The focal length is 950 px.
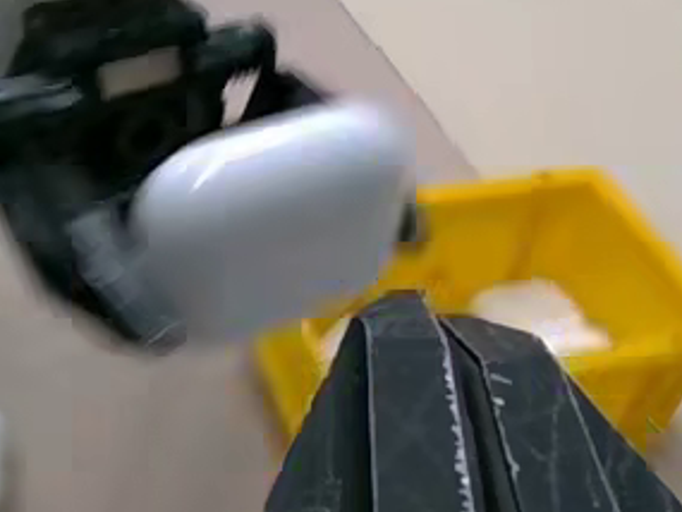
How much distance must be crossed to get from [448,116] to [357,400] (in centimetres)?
54.1

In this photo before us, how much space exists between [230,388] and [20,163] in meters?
0.212

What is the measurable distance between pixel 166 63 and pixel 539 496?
6.75 inches

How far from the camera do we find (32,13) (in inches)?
8.36

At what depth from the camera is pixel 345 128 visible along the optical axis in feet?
0.555

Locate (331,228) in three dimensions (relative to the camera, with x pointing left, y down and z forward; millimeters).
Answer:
(2, -5, 171)

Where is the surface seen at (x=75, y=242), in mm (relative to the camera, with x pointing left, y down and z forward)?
(50, -2, 182)

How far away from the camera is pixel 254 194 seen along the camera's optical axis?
15.9cm

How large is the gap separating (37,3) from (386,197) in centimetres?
9.7

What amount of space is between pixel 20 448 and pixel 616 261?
260 millimetres

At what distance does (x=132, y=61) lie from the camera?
210 mm

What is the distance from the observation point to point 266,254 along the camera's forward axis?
16.7cm

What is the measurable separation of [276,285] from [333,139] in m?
0.029

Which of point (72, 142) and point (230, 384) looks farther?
point (230, 384)

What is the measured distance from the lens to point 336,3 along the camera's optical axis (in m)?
0.706

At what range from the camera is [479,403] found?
0.240 ft

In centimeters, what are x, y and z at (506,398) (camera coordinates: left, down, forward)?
(-1.3, 1.1, 7.3)

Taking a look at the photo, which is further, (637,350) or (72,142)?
(637,350)

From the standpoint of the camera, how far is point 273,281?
17.3 centimetres

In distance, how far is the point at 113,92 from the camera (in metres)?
0.210
